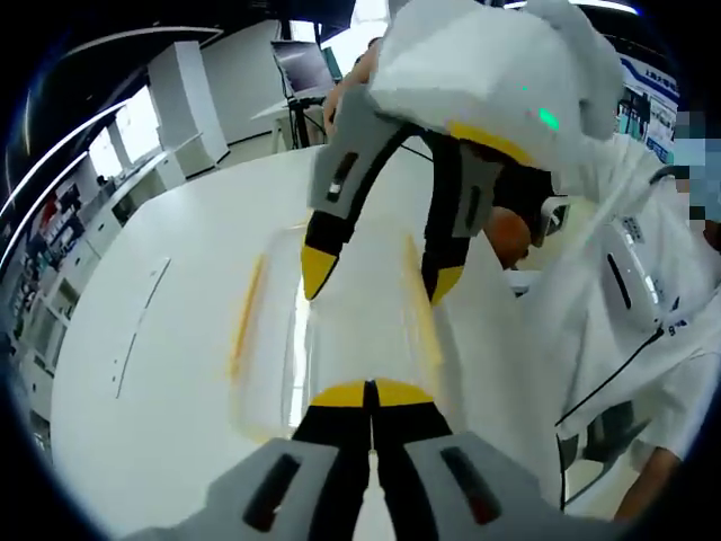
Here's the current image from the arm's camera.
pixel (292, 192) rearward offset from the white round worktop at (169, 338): 8 in
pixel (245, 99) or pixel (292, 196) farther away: Pixel (245, 99)
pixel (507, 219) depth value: 27 in
